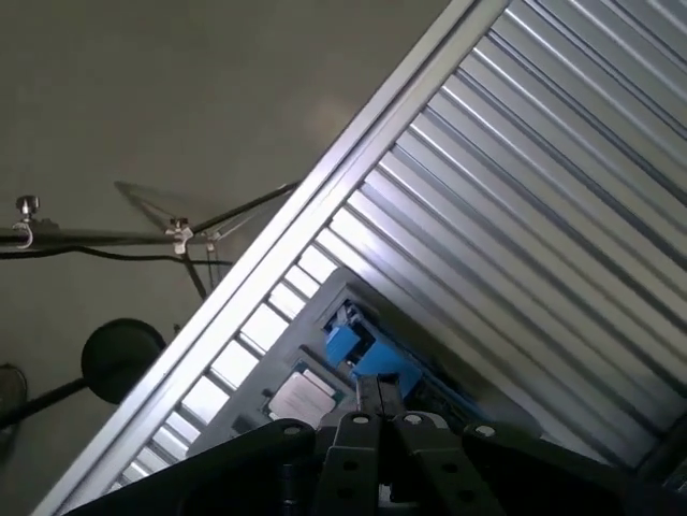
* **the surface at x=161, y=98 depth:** 115.3 cm
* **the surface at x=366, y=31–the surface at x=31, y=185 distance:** 102.4 cm
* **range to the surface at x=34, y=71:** 115.2 cm
